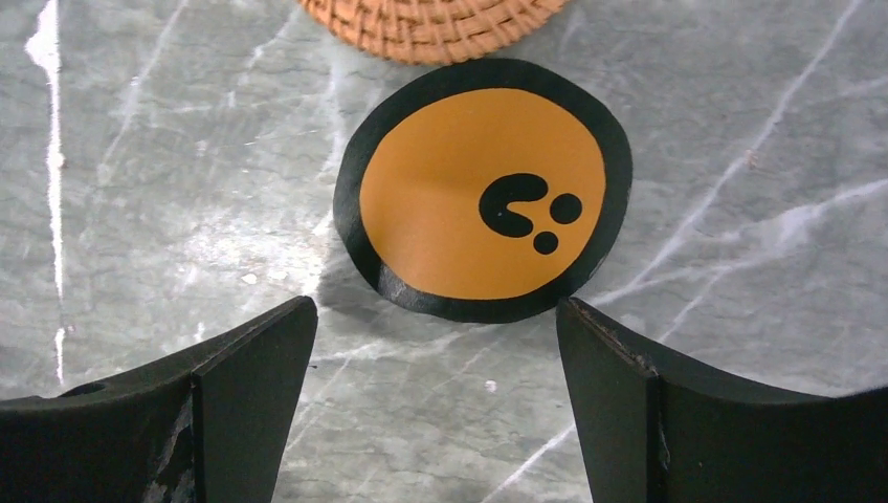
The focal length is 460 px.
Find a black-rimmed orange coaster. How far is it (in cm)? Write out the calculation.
Position in the image: (485, 180)
Edge pixels: (344, 156), (621, 222)
Size in pixels = sqrt((621 - 344)^2 + (222 - 156)^2) = 285 px
Physical size: about 8.8 cm
Depth = focal length * physical size / size in pixels = 460 * 8.8 / 285 = 14.2 cm
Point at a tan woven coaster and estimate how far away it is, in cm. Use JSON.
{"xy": [417, 31], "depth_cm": 12.6}
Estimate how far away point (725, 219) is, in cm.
13.9
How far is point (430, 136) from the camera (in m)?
0.14
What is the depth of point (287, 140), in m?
0.14
